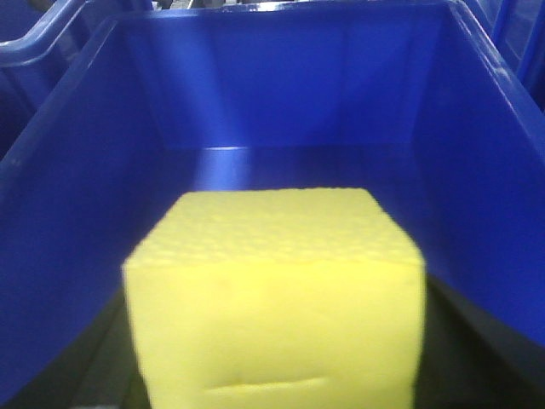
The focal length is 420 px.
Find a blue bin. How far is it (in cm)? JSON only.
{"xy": [281, 94], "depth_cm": 48.4}
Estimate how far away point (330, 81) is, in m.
0.474
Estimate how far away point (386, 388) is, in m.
0.082
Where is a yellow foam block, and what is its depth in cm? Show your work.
Pixel: (274, 289)
Opposite edges: (126, 298), (424, 298)
Size in the image = 424 − 126 = 298 px
Real size ≈ 5.5 cm
Distance = focal length × real size / size in the image = 420 × 5.5 / 298 = 7.8 cm
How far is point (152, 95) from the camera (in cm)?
47.9
